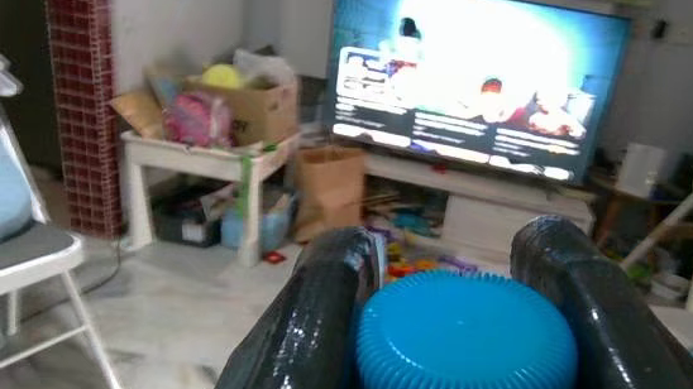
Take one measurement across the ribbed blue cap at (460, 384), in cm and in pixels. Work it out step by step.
Physical span ≈ 2.7 cm
Edges: (362, 384), (573, 384)
Apparent span = 573 − 362 = 211 px
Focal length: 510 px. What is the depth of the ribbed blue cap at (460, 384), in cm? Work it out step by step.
Distance = focal length × physical span ÷ apparent span = 510 × 2.7 ÷ 211 = 6.5 cm
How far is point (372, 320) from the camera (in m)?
0.071
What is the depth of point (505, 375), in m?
0.061
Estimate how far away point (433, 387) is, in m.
0.060
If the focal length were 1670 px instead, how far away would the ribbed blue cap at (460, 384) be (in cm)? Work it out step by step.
Distance = focal length × physical span ÷ apparent span = 1670 × 2.7 ÷ 211 = 21.4 cm
